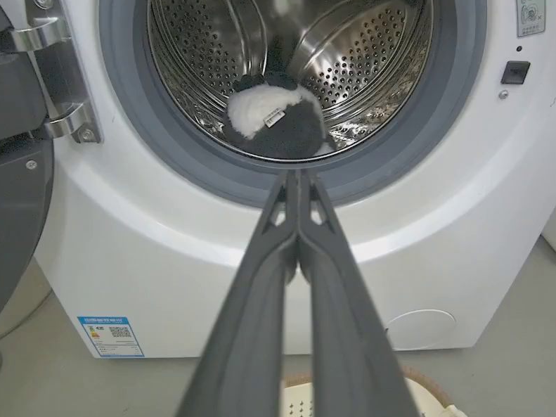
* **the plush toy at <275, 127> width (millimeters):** 132
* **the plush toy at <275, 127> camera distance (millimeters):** 457
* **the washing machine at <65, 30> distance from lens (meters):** 0.282
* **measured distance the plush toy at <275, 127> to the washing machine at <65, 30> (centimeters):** 24.6
